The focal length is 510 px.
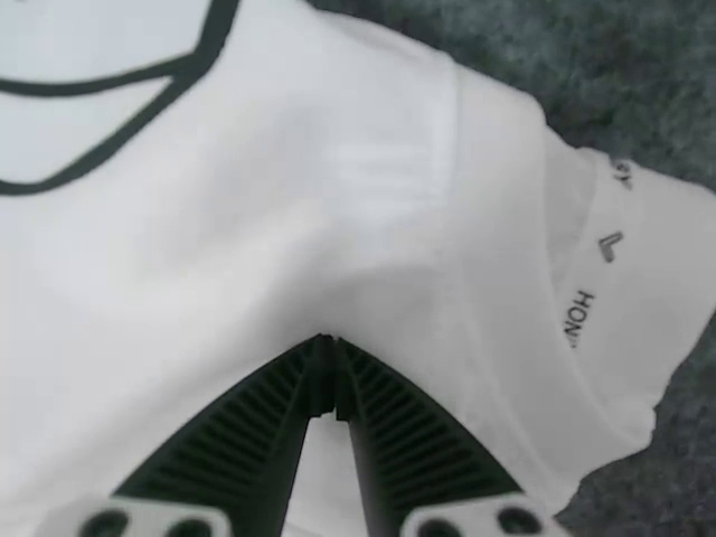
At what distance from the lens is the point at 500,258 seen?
13.1cm

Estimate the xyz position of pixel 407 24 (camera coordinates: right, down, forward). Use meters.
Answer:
(0.012, -0.053, 0.112)

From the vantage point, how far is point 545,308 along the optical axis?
13.3cm

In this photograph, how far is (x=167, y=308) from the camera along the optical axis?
135mm

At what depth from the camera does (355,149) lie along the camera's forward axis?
127 millimetres

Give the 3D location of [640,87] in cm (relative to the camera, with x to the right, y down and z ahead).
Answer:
(6.7, -4.1, 11.8)

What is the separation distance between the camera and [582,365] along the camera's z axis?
13.5 centimetres

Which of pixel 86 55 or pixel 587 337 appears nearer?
pixel 86 55

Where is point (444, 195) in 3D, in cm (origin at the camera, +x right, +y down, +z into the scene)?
(2.3, -1.7, 12.8)

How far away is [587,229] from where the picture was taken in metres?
0.130

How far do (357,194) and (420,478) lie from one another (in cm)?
6.8

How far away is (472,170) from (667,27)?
0.053 m

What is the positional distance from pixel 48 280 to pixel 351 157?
79 mm

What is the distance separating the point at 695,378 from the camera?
138mm

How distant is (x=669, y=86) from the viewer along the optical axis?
0.119 meters

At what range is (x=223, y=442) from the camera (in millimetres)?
101

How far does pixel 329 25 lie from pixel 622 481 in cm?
14.5

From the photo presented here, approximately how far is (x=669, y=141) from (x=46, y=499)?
0.187m

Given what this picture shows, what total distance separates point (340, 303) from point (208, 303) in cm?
3.5

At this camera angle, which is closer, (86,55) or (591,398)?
(86,55)
